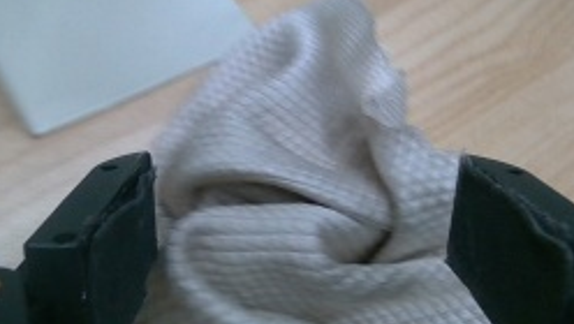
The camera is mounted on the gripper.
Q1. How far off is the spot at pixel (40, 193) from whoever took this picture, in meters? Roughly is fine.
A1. 0.14 m.

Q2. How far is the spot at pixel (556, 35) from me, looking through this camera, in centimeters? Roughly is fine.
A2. 21 cm.

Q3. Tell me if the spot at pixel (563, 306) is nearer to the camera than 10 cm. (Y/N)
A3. Y.

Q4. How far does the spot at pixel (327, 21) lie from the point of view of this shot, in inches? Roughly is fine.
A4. 7 in.

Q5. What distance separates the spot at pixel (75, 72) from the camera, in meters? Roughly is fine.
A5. 0.16 m.

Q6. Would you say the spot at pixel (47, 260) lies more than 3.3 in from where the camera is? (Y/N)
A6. N.

